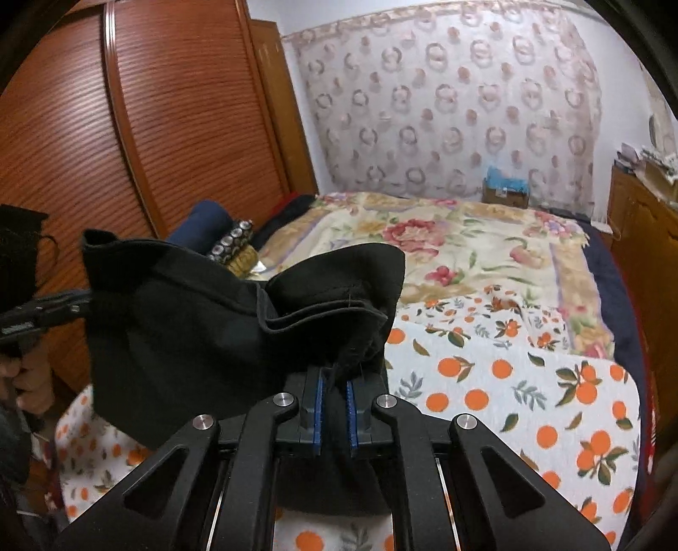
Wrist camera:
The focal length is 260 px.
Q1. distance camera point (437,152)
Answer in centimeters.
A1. 158.7 cm

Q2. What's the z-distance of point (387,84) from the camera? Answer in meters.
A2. 1.434 m

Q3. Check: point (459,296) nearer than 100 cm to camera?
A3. yes

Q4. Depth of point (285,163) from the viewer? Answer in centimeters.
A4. 121.8 cm

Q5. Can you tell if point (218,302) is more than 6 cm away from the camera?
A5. yes

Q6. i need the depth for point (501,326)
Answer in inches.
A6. 17.0 in

